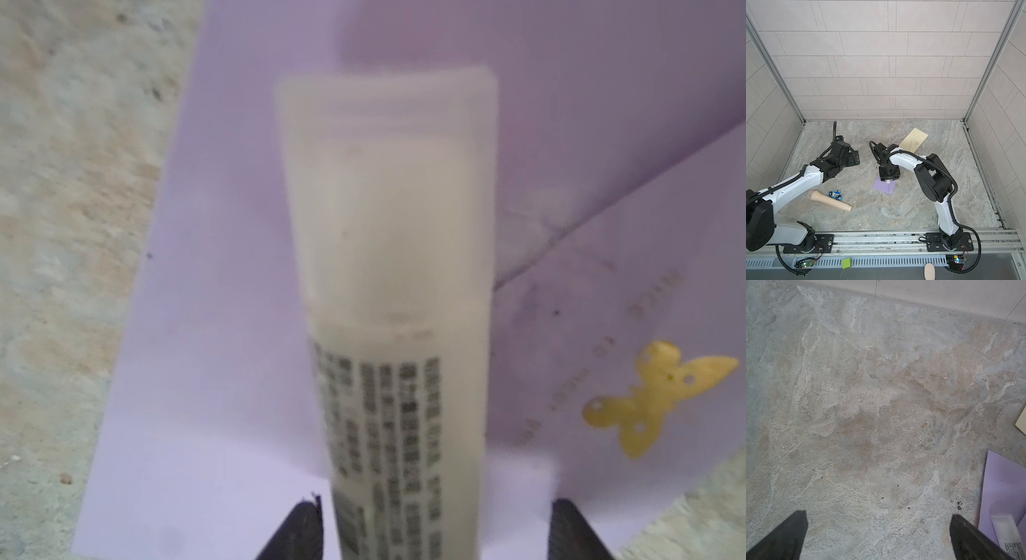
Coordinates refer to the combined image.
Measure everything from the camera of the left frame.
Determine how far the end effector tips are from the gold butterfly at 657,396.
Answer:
0.052 metres
